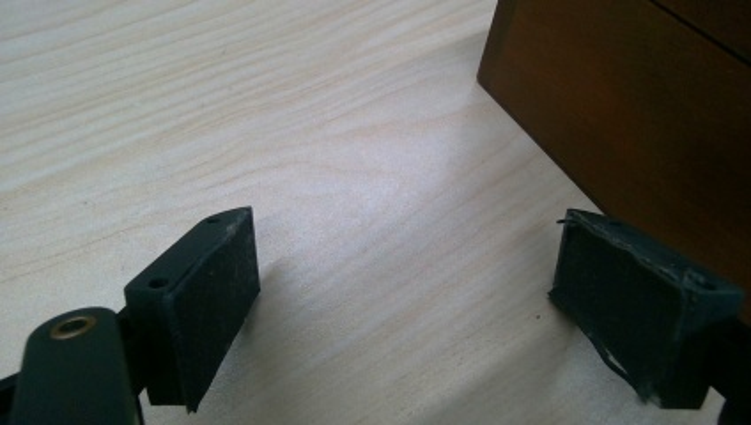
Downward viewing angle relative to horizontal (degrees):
62 deg
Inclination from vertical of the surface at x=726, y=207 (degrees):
1 deg
